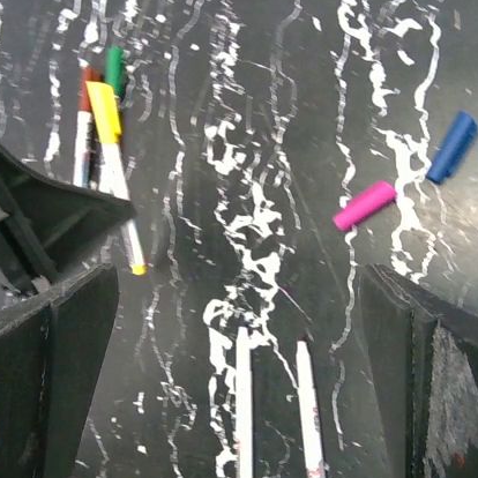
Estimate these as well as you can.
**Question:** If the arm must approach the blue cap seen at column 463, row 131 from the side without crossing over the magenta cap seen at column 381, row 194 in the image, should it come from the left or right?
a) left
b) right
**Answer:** b

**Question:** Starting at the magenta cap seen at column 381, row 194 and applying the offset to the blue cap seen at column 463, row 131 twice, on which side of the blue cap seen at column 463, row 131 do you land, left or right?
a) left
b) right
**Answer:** b

